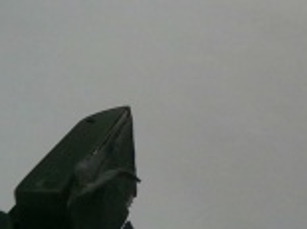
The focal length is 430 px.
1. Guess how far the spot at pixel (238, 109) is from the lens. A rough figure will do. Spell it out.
Twenty-one centimetres.
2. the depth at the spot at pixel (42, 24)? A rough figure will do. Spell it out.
Twenty-eight centimetres.
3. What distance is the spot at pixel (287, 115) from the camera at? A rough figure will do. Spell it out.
Twenty centimetres.
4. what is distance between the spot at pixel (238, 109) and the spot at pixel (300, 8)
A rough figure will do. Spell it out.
Seven centimetres.
